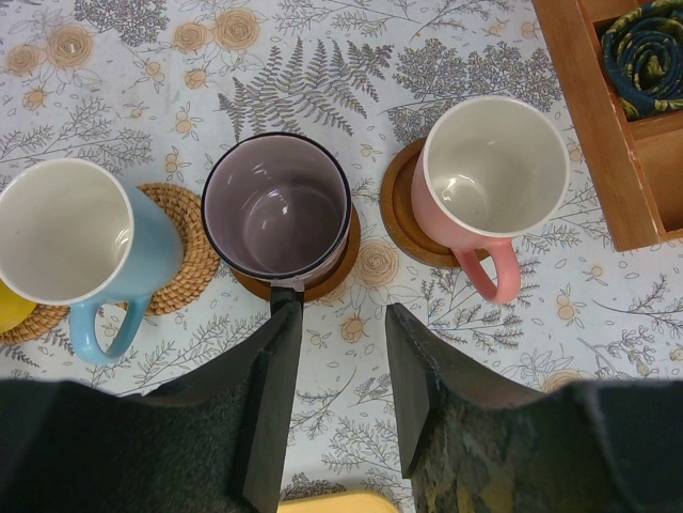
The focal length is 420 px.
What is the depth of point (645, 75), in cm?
32.1
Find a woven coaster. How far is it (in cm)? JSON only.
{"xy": [44, 317], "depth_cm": 32.4}
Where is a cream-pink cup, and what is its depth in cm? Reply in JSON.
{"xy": [492, 170], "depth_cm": 30.2}
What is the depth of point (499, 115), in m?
0.246
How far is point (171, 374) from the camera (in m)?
0.326
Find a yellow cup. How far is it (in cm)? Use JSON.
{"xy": [15, 309], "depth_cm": 28.3}
